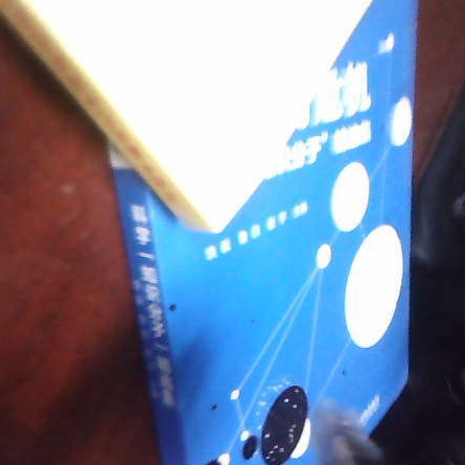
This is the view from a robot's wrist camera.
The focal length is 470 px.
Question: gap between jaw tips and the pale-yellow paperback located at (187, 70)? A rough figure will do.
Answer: 7 cm

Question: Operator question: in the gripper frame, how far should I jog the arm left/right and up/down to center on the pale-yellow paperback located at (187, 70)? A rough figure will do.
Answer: right: 1 cm and up: 6 cm

